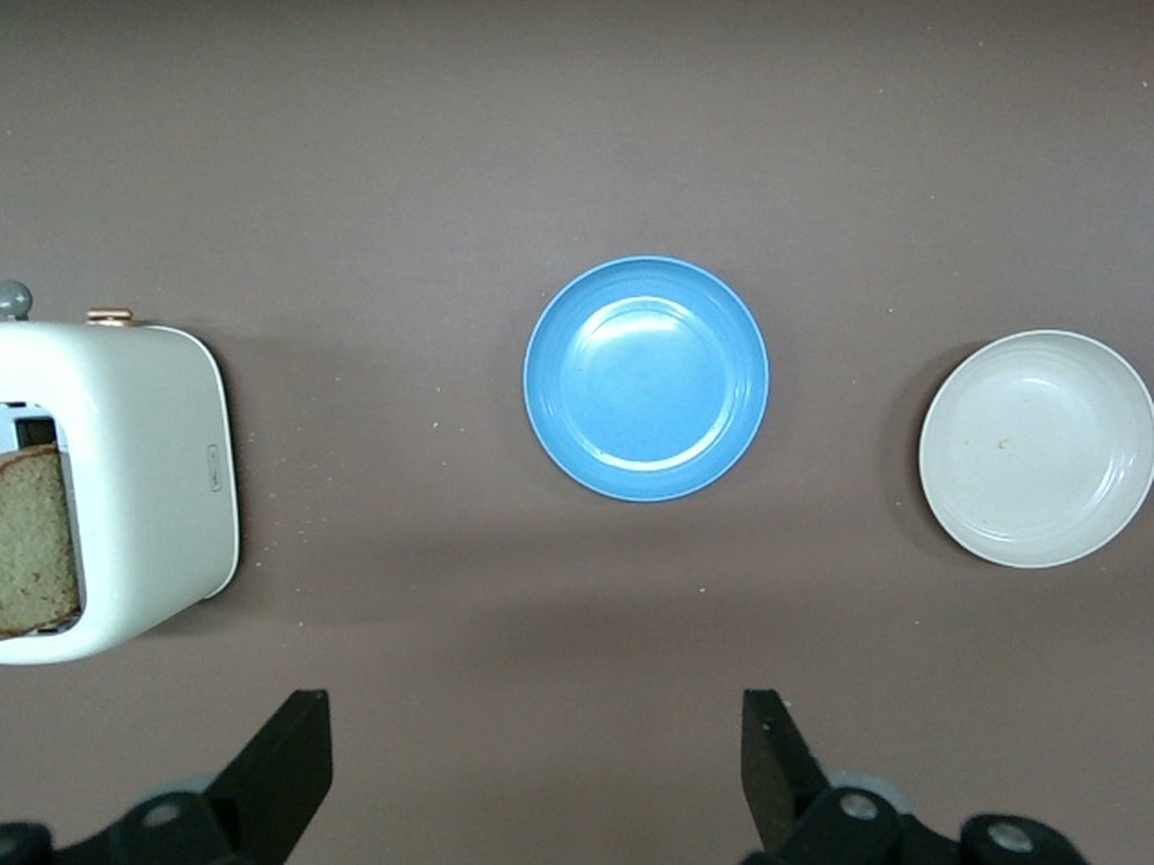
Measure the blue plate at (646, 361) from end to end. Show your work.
True size ≈ 19.9 cm
Opposite edges: (559, 465), (733, 292)
Apparent size = √((733 - 559)² + (465 - 292)²) = 245 px
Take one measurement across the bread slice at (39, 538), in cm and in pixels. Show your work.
True size ≈ 11.4 cm
Opposite edges: (39, 446), (39, 628)
Apparent size = 628 - 446 = 182 px
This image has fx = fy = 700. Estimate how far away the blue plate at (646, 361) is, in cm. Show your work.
Depth = focal length · true size / apparent size = 700 · 19.9 / 245 = 56.9 cm
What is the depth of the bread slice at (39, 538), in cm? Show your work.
Depth = focal length · true size / apparent size = 700 · 11.4 / 182 = 43.8 cm
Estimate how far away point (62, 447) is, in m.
0.44
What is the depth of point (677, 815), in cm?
63.0
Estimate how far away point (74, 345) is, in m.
0.44
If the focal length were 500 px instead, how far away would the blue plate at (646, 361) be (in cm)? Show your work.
Depth = focal length · true size / apparent size = 500 · 19.9 / 245 = 40.6 cm
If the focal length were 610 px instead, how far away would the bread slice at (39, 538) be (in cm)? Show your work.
Depth = focal length · true size / apparent size = 610 · 11.4 / 182 = 38.2 cm
